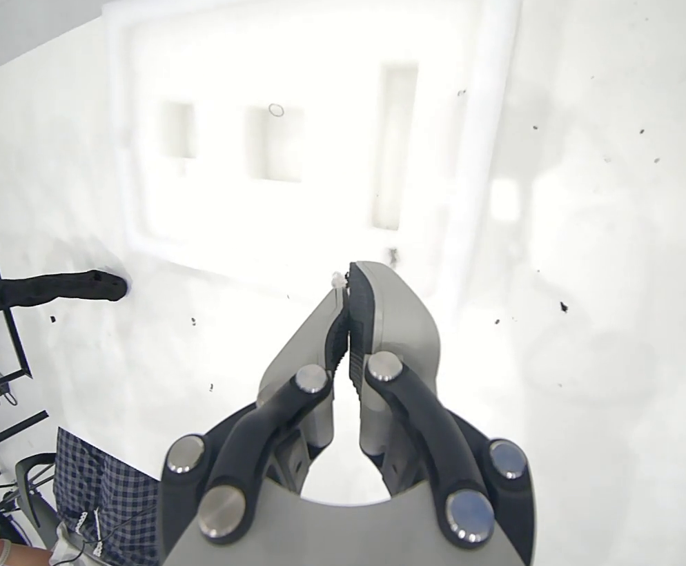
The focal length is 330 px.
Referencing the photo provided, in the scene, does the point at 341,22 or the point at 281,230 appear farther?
the point at 281,230

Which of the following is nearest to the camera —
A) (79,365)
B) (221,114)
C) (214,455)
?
(214,455)

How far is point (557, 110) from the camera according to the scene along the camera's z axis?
183 millimetres

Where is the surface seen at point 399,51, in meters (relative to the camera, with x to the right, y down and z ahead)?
(0.032, -0.136, 0.188)

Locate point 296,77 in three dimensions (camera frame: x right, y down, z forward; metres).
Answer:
(-0.032, -0.136, 0.217)

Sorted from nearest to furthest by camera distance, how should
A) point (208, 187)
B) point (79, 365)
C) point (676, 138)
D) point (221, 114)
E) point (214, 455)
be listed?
1. point (214, 455)
2. point (676, 138)
3. point (221, 114)
4. point (208, 187)
5. point (79, 365)

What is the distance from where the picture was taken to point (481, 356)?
0.803ft

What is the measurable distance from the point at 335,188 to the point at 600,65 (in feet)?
0.566

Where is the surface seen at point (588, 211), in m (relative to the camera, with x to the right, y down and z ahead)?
(0.150, -0.044, 0.191)

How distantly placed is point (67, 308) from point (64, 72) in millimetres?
316

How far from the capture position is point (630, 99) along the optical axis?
16.7 centimetres

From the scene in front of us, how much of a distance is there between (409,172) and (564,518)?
302 millimetres

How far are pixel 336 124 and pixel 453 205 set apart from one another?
9.2cm

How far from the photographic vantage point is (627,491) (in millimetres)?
221

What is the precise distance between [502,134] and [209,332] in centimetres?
33.1

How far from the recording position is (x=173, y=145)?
0.271 meters

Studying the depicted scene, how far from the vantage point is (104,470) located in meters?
0.748

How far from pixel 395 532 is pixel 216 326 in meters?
0.334

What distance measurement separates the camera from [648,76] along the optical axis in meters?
0.160

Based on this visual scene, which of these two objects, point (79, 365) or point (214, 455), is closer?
point (214, 455)

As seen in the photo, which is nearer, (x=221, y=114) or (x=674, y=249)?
(x=674, y=249)

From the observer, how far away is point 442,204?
7.91 inches

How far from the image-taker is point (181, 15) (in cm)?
23.3
